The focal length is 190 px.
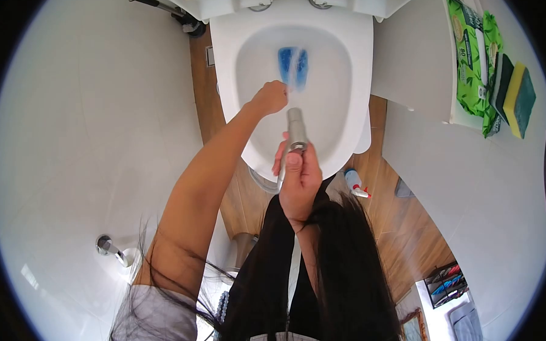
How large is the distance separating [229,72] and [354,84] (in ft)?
0.95

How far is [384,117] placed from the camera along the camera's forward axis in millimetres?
735

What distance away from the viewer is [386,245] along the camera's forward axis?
110.9cm

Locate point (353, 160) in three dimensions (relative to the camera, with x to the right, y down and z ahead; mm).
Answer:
(397, -47, 853)

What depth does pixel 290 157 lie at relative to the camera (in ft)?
0.75

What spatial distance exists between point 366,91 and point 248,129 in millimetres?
290

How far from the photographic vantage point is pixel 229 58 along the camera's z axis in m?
0.36

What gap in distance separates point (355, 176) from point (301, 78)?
54.7cm

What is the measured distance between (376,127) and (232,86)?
687 millimetres

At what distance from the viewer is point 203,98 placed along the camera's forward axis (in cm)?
77.3

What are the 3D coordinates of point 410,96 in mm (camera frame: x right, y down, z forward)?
(552, -296, 549)

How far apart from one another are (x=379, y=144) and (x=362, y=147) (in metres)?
0.21

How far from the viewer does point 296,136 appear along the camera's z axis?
21.1cm

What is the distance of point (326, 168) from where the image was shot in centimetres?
47.0

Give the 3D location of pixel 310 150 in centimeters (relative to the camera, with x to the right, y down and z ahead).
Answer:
(4.8, -2.6, 23.8)

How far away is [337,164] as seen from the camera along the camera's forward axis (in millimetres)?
459

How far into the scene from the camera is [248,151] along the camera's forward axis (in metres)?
0.48
